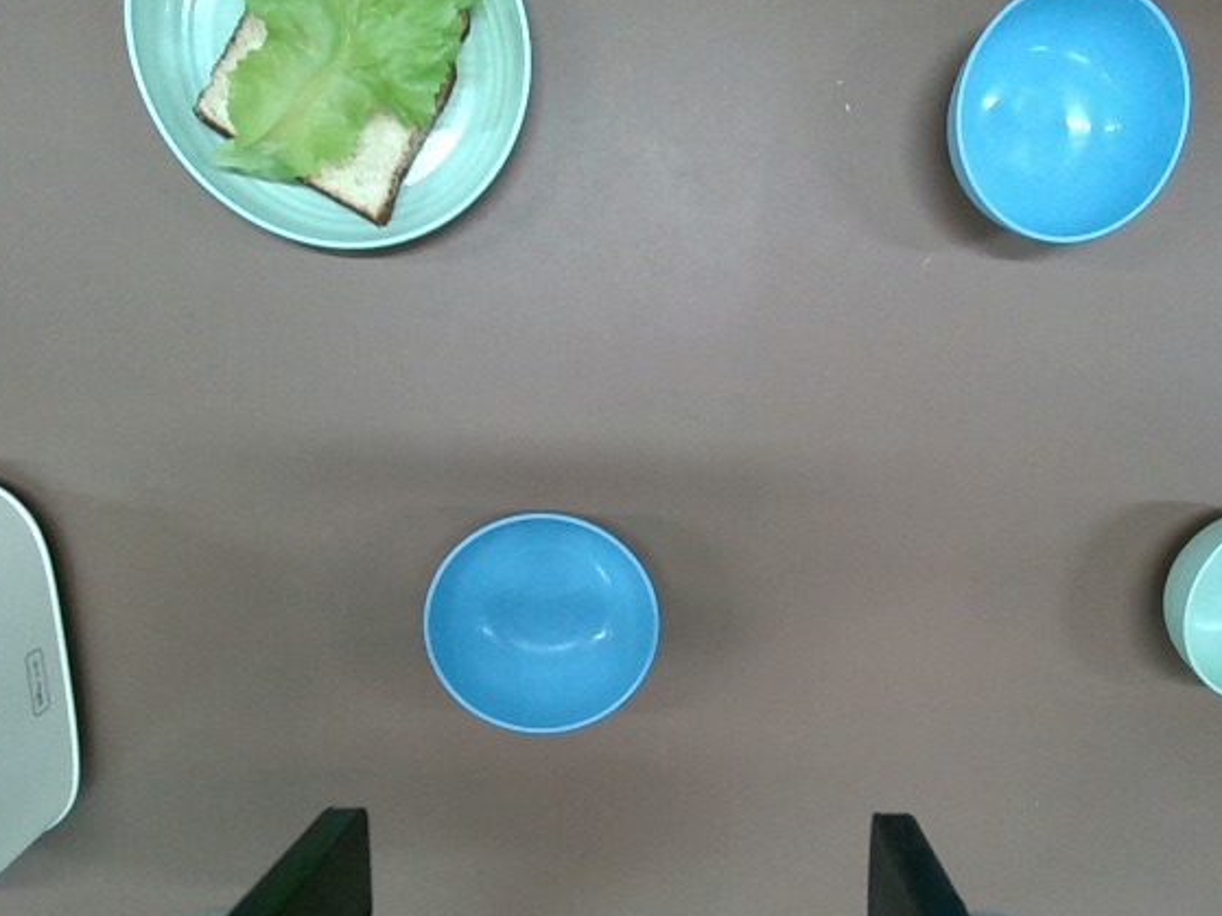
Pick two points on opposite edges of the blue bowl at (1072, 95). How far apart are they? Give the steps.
Actual size ~ 12.9 cm
Opposite edges: (968, 57), (1175, 161)
Size in the image = sqrt((1175 - 968)**2 + (161 - 57)**2) = 232 px
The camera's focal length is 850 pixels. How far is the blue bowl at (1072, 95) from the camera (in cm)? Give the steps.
Depth = focal length * actual size / size in the image = 850 * 12.9 / 232 = 47.3 cm
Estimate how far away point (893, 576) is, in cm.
55.9
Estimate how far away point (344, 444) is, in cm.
50.2
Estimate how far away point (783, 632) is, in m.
0.560
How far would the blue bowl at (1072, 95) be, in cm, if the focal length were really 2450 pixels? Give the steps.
Depth = focal length * actual size / size in the image = 2450 * 12.9 / 232 = 136.2 cm
